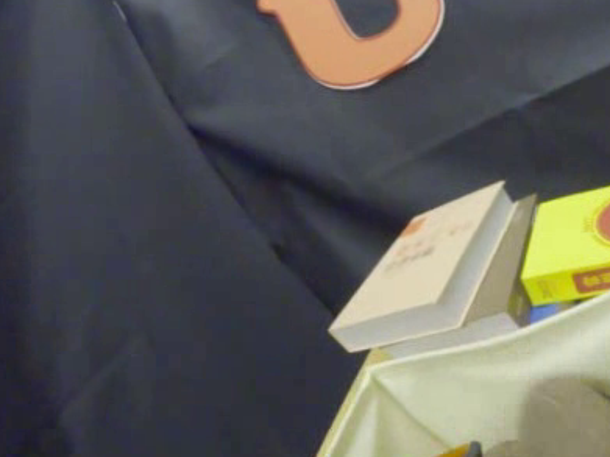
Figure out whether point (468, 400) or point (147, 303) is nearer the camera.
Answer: point (468, 400)
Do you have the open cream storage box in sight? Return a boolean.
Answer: true
